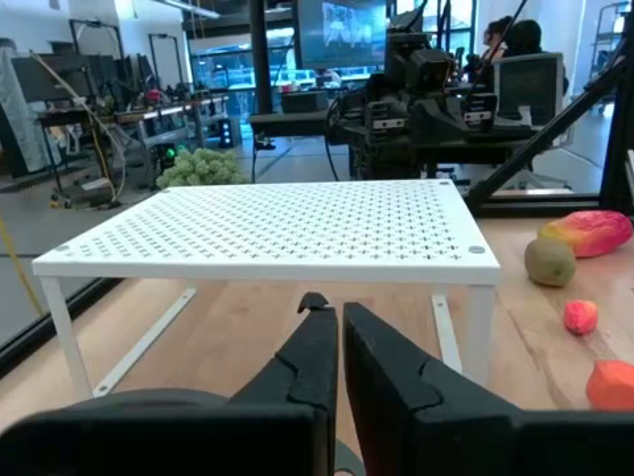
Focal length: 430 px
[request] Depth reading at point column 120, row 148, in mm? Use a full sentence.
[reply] The camera's distance to point column 120, row 148 comes out to 4394mm.
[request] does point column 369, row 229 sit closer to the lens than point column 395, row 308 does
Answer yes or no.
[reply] Yes
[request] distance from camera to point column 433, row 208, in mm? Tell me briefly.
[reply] Point column 433, row 208 is at a depth of 358mm.
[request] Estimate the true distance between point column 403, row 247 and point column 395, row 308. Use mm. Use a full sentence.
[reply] The straight-line distance between point column 403, row 247 and point column 395, row 308 is 209mm.
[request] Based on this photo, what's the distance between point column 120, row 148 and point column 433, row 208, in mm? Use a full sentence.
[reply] Between point column 120, row 148 and point column 433, row 208, the distance is 4668mm.
